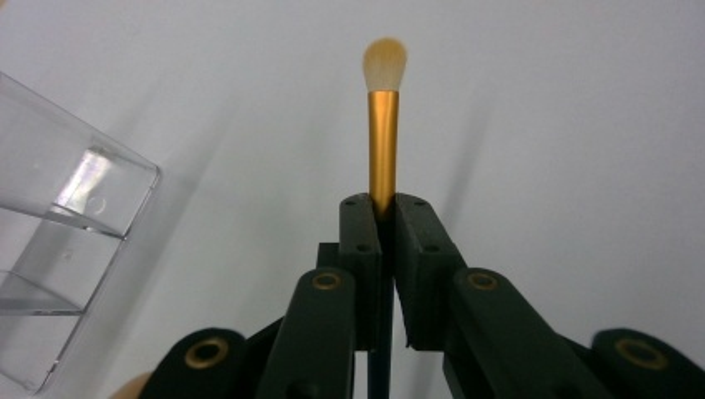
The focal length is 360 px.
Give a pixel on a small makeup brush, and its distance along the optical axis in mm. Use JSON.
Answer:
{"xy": [384, 125], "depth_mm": 88}

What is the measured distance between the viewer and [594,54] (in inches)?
7.27

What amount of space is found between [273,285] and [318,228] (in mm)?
34

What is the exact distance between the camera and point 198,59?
0.746 feet

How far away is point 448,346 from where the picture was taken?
7.3 centimetres

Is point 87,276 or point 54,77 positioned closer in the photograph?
point 87,276

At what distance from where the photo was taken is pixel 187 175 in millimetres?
199

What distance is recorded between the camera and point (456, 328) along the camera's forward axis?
69mm

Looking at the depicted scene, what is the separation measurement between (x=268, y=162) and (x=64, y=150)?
87mm

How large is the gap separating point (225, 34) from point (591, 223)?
0.23 m

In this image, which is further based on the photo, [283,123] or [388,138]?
[283,123]

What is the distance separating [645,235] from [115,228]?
25.0cm

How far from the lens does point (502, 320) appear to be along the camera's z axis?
2.30 inches

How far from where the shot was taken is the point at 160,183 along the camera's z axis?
0.657ft

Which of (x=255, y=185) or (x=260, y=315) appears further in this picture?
(x=255, y=185)

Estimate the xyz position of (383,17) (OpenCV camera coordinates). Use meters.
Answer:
(0.018, -0.109, 0.215)

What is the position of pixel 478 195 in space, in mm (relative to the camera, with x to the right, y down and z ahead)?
(59, -2, 170)

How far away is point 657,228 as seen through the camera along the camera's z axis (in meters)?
0.15
